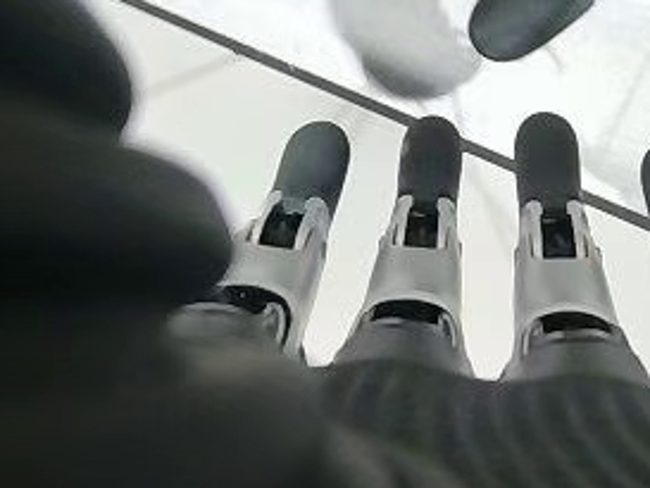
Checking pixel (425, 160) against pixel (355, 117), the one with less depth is pixel (425, 160).
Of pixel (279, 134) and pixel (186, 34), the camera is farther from pixel (186, 34).
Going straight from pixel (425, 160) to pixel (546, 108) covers 46 centimeters.
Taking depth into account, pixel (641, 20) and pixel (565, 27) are 6 centimeters apart.
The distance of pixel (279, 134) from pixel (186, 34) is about 15 centimeters.
